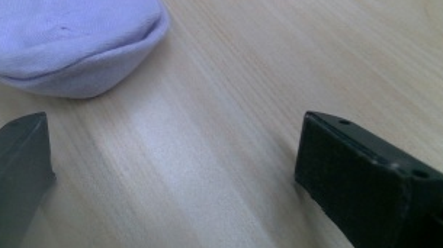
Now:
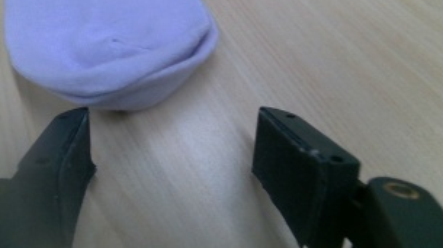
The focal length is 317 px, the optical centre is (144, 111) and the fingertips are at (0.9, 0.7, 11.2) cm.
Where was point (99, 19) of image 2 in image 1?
[51, 10]
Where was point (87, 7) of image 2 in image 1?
out of view
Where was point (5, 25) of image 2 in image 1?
out of view
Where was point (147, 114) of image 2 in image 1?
[98, 103]
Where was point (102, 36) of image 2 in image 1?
[52, 25]
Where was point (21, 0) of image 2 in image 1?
out of view
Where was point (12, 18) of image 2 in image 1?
out of view
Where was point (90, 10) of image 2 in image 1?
[43, 2]
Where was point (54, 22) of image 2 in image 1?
[5, 13]
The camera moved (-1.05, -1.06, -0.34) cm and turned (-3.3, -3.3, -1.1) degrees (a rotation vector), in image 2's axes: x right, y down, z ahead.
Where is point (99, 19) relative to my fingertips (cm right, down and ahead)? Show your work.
Same point in image 1: (51, 10)
Lens distortion: small
With the camera's turn undone = (51, 10) rotated by (3.3, 3.3, 1.1) degrees = (71, -10)
Shift in y = -10 - 19 = -29 px
Pixels from centre = -10 - 111 = -121 px
Depth = (focal length · move down - pixels from centre · move ahead) / shift = (317 · (-1.06) - (-121) · (-0.34)) / (-29) = (-336.02 - 41.14) / (-29) = -377.16 / (-29) = 13.0 cm
Right of the camera = (x - centre x) · depth / focal length = (99 - 144) · 13.0 / 317 = -1.8 cm
Down from the camera = (y - centre y) · depth / focal length = (19 - 111) · 13.0 / 317 = -3.8 cm
From the fingertips = (right, down, depth) - fingertips = (-1.8, -3.8, 13.0) - (0.9, 0.7, 11.2) = (-2.7, -4.5, 1.8) cm
Between the fingers? no
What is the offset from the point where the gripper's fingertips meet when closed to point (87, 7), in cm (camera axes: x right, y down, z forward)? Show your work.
Same point in image 1: out of view, so can't triangulate
Depth ≈ 13.7 cm
Right of the camera = (x - centre x) · depth / focal length = (87 - 144) · 13.7 / 317 = -2.5 cm
Down from the camera = (y - centre y) · depth / focal length = (7 - 111) · 13.7 / 317 = -4.5 cm
From the fingertips = (right, down, depth) - fingertips = (-2.5, -4.5, 13.7) - (0.9, 0.7, 11.2) = (-3.4, -5.2, 2.5) cm
Between the fingers? no
